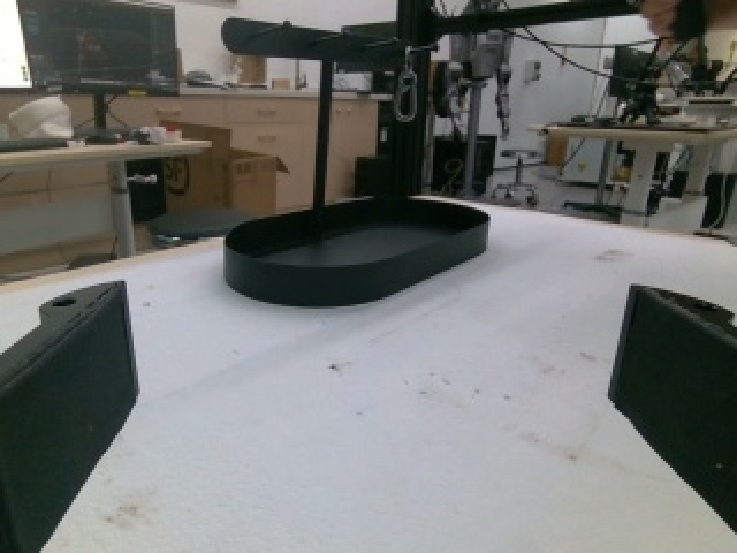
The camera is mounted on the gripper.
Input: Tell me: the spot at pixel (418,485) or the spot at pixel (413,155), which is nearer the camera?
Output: The spot at pixel (418,485)
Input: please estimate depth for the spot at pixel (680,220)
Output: 8.4ft
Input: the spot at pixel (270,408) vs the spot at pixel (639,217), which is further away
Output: The spot at pixel (639,217)
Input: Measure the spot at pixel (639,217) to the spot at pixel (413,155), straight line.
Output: 3.7ft
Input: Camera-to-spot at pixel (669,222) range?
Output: 8.1ft
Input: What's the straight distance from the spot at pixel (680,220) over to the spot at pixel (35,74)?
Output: 9.2ft
